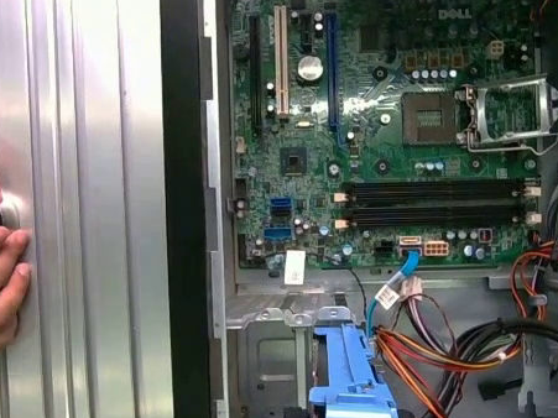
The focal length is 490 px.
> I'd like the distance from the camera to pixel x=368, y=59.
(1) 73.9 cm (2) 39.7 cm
2
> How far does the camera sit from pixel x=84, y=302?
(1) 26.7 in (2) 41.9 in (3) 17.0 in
3
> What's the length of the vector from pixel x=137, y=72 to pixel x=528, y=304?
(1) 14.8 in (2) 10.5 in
1
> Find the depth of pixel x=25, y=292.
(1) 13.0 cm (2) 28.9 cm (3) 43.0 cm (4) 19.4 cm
3
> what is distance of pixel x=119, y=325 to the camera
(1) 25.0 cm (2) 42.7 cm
2
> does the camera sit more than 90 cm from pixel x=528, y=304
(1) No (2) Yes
1
